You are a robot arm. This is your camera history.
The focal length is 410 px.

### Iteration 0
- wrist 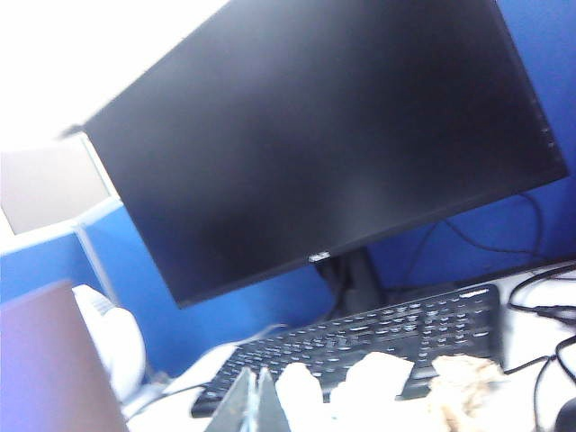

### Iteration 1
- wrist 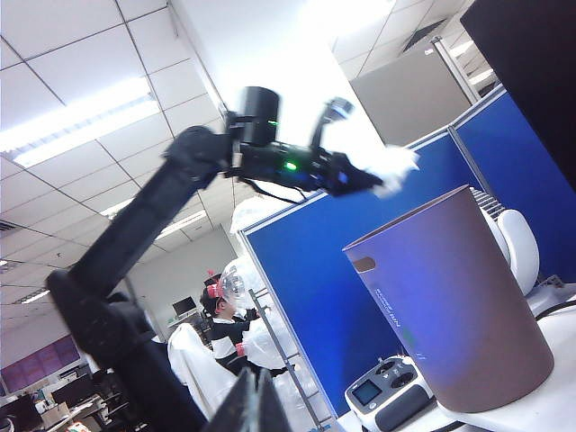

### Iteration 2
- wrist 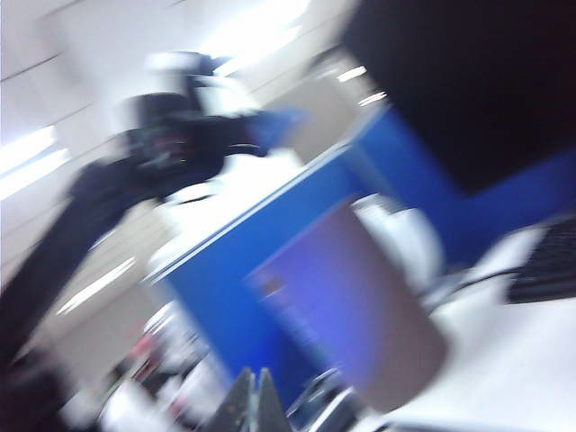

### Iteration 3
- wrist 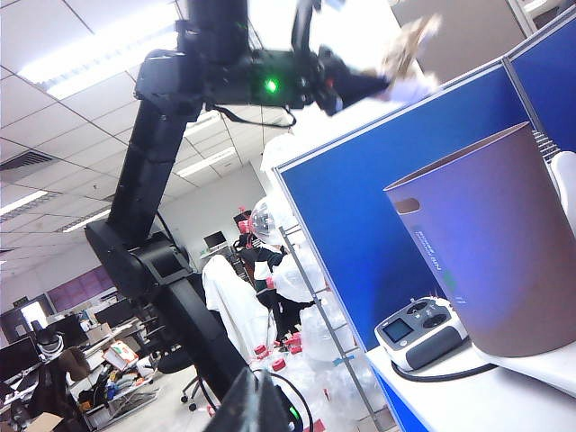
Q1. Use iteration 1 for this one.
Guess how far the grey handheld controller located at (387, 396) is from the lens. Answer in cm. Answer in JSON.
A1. {"answer_cm": 70.7}

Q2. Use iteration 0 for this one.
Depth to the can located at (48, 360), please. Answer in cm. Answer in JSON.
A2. {"answer_cm": 46.6}

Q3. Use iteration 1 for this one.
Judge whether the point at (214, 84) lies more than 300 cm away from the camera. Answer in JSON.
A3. {"answer": false}

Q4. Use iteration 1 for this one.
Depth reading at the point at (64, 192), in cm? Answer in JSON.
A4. {"answer_cm": 349.9}

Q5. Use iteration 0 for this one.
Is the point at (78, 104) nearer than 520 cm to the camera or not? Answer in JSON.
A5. {"answer": true}

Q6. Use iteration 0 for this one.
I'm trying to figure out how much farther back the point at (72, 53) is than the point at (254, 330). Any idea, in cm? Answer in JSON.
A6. {"answer_cm": 217.6}

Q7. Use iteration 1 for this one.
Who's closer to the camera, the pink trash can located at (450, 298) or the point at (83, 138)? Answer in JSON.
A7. {"answer": "pink trash can located at (450, 298)"}

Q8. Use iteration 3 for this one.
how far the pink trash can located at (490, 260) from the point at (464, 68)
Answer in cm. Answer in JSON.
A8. {"answer_cm": 175.8}

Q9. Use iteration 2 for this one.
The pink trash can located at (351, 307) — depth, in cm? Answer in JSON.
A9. {"answer_cm": 52.2}

